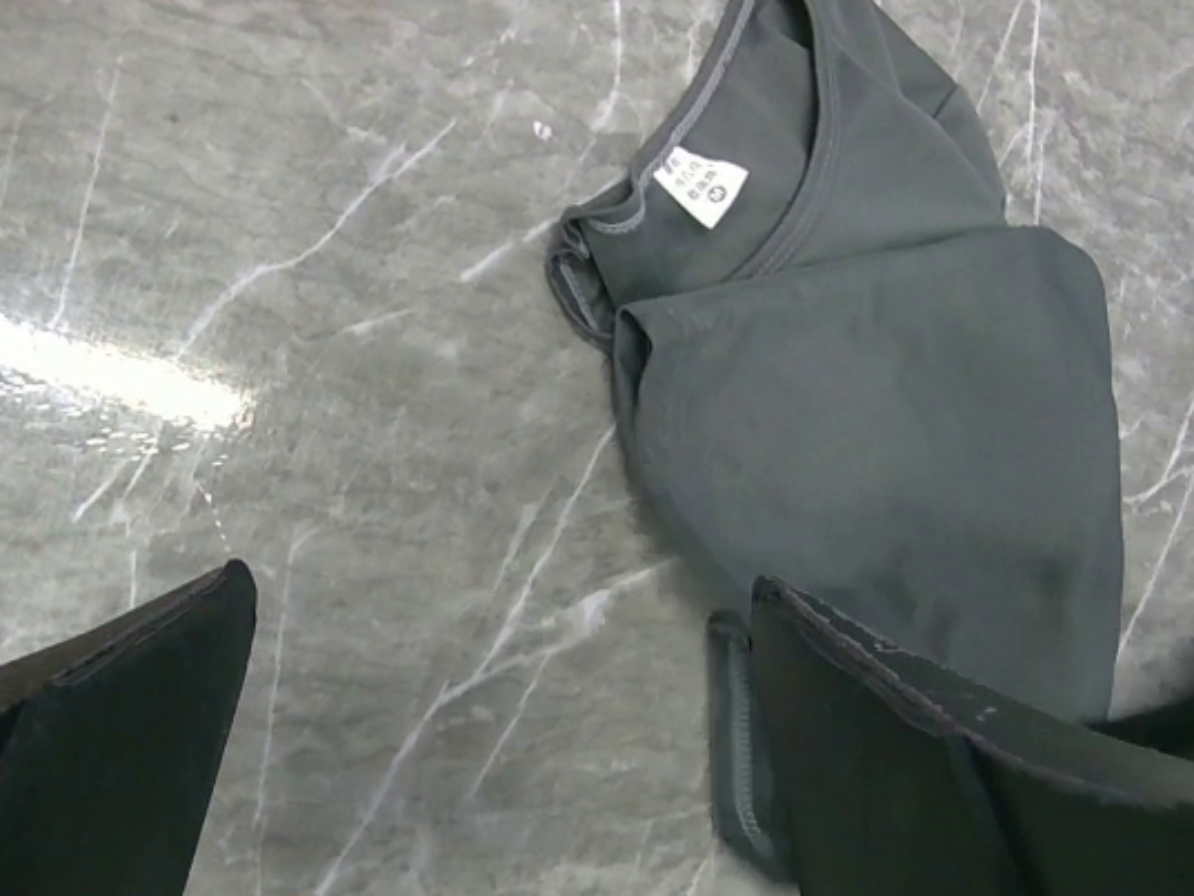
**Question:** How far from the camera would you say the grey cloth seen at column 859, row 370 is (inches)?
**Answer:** 13.9 inches

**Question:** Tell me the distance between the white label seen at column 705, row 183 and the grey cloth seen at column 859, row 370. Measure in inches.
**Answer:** 3.8 inches

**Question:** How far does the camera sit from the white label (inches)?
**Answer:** 13.2 inches

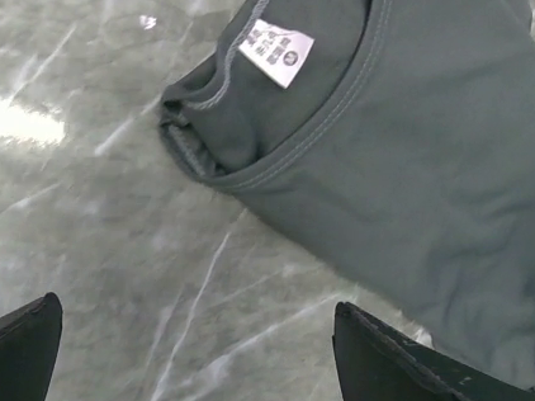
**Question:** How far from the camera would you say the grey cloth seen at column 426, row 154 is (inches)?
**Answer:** 10.5 inches

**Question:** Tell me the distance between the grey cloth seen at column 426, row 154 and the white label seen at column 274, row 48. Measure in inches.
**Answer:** 3.9 inches

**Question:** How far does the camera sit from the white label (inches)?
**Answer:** 9.6 inches

